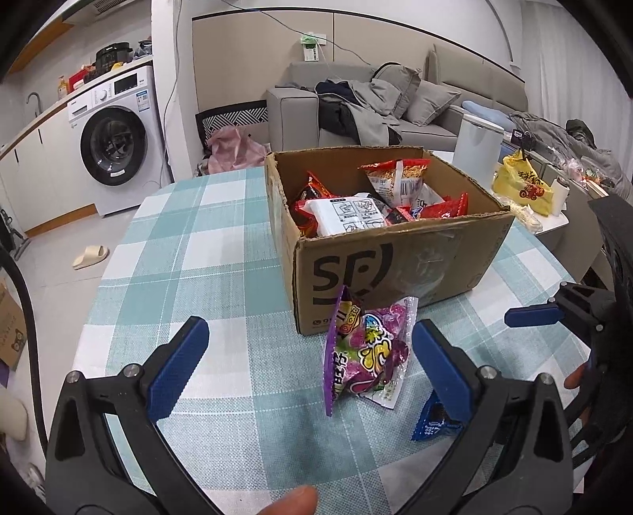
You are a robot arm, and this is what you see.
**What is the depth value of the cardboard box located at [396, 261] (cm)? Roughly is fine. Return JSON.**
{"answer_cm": 19}

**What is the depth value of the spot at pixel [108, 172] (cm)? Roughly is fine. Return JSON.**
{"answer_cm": 133}

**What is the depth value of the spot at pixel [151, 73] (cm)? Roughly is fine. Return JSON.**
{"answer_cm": 110}

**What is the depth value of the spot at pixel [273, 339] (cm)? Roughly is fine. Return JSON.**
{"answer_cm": 24}

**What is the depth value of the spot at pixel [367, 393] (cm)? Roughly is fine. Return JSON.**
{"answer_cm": 19}

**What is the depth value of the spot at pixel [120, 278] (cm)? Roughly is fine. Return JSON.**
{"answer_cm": 30}

